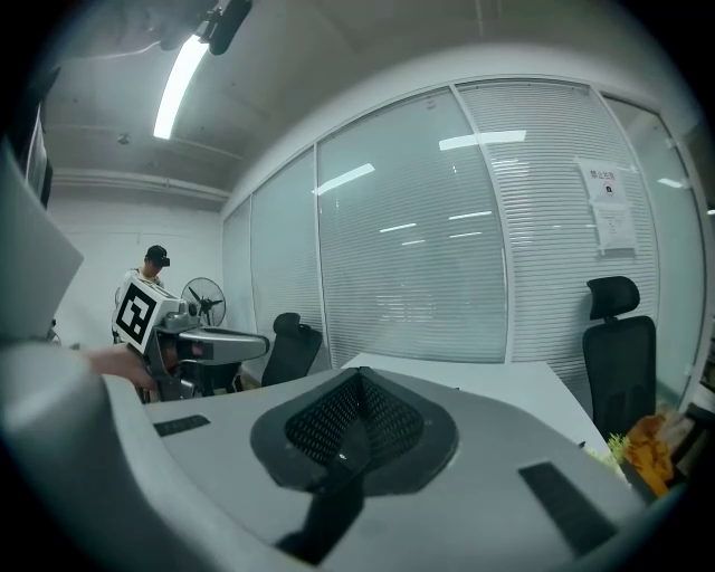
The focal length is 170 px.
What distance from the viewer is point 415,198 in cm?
82.5

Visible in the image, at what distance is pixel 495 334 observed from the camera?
0.65m

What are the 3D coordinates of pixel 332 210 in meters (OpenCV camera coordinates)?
(-0.181, -0.512, 1.106)

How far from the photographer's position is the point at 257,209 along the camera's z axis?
164.6 centimetres

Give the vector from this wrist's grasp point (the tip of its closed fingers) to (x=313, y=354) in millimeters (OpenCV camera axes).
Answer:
(-259, 362, 829)

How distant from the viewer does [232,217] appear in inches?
80.78

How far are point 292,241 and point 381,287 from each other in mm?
861

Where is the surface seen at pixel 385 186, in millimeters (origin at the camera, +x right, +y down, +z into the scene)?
(161, -579, 903)

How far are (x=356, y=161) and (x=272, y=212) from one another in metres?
0.98

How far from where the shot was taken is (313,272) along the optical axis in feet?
3.95

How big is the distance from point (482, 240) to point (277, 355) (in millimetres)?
1415

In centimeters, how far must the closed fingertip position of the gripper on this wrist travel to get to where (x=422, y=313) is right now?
80.9

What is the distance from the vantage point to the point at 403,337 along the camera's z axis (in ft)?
2.92

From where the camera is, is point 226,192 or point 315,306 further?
point 226,192

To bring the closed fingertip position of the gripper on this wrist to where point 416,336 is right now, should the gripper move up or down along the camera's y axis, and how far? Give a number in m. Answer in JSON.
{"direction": "down", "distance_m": 0.227}

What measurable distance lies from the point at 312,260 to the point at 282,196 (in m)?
0.79

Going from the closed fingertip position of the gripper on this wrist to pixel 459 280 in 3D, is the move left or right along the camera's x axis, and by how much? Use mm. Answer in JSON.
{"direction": "right", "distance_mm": 491}

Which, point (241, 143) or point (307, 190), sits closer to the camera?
point (307, 190)

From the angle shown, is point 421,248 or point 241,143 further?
point 241,143

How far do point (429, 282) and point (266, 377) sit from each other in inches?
49.13

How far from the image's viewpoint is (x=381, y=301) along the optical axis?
37.42 inches

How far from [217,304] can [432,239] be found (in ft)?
8.73

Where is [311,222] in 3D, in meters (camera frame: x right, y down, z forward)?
(-0.358, -0.465, 1.207)

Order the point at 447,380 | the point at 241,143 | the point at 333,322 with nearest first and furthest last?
the point at 447,380
the point at 333,322
the point at 241,143

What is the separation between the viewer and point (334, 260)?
110.9cm

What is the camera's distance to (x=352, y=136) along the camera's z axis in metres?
1.00

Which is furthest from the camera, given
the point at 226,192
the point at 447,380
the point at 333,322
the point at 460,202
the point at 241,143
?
the point at 226,192
